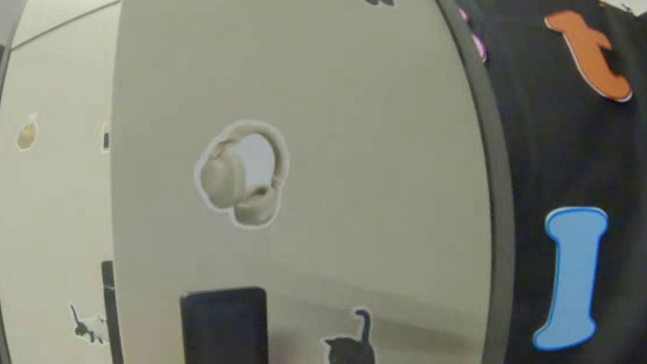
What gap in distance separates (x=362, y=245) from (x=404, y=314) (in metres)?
0.04

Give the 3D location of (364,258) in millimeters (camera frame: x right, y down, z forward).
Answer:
(16, 33, 141)

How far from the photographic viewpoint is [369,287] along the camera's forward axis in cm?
13.8

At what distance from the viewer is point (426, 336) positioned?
139mm

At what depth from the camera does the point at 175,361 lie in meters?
0.11

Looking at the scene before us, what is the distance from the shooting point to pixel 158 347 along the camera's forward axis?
0.11m

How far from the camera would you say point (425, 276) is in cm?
14.3

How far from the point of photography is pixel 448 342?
14.1 cm

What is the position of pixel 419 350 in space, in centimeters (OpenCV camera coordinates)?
(4.4, 7.5, 13.7)

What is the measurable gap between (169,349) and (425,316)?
0.10m

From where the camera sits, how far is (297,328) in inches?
5.07

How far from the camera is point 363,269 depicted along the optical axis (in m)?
0.14

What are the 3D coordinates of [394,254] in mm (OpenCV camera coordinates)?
(29, 31, 143)

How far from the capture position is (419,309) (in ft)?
0.46
